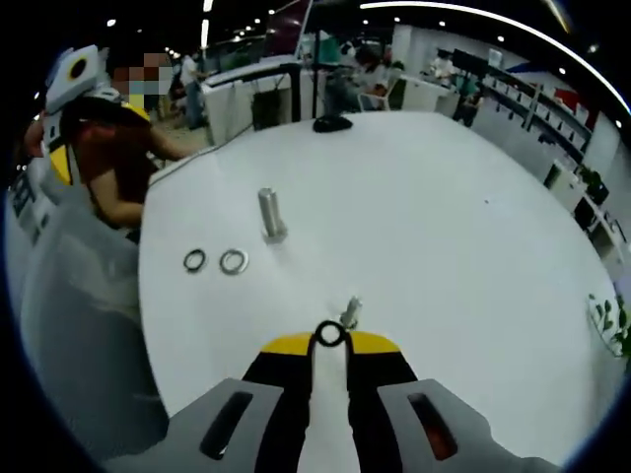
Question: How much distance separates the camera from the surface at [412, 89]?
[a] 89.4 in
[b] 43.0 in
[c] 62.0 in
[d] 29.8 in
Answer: a

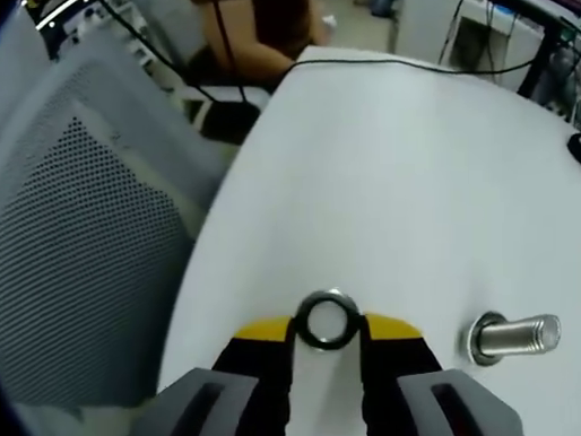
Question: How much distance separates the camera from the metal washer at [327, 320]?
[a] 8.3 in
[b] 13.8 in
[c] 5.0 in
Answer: c

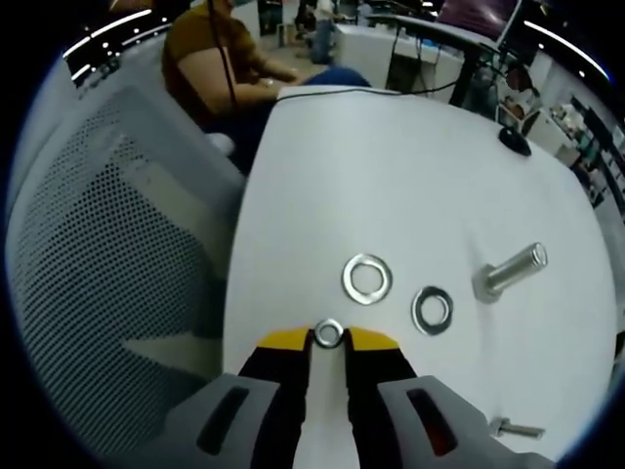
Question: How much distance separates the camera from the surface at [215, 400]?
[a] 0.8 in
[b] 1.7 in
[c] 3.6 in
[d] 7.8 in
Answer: b

